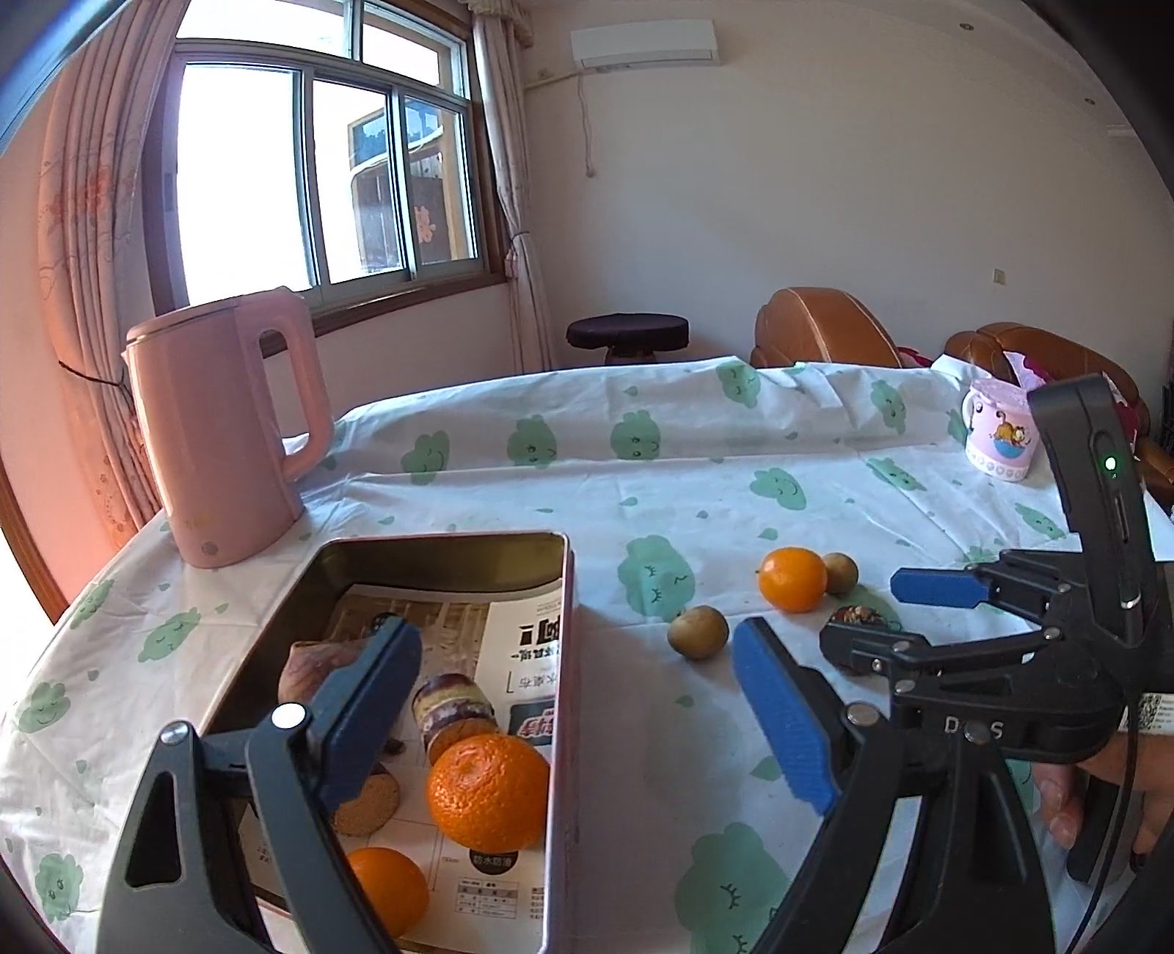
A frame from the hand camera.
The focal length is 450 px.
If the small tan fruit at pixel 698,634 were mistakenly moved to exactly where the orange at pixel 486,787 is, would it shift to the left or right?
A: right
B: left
B
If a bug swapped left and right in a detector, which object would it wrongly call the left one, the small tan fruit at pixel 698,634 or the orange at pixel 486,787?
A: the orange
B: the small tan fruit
B
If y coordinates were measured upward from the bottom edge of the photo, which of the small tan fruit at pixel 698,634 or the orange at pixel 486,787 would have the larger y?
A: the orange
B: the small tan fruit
B
